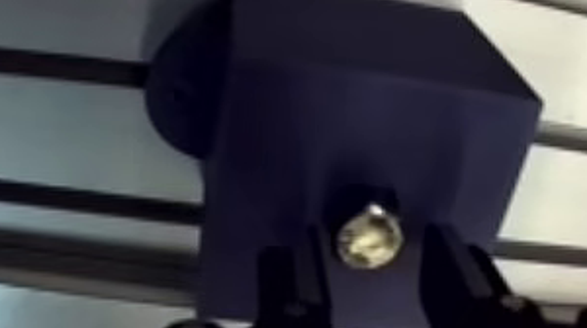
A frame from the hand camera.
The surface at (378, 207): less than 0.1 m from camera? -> No.
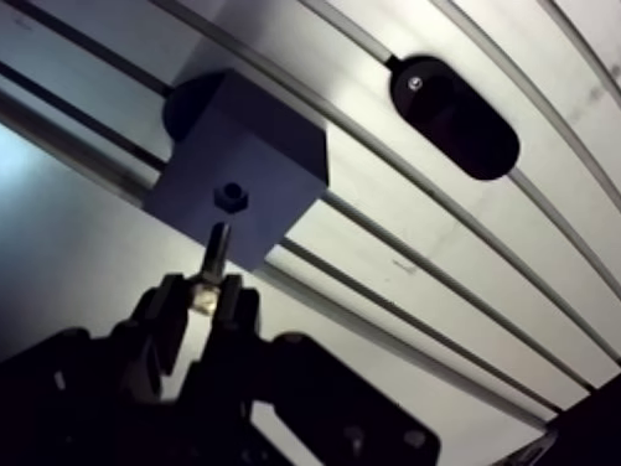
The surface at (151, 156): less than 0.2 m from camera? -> No.
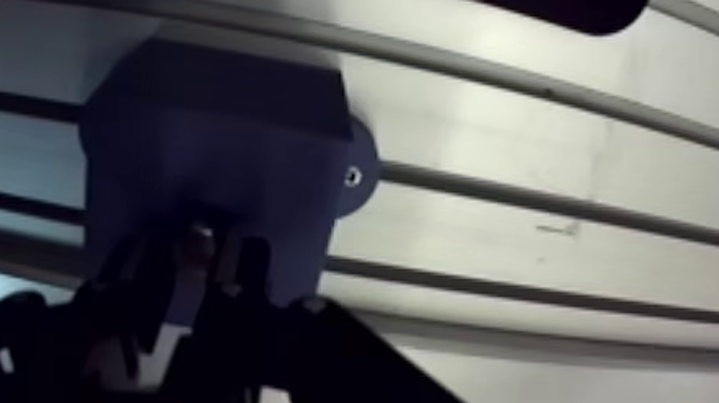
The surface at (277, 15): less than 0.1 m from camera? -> No.
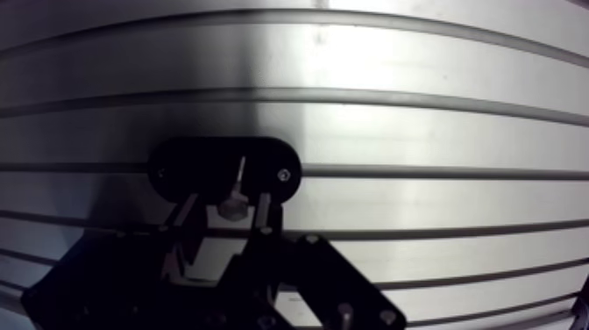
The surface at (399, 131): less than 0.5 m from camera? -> Yes.
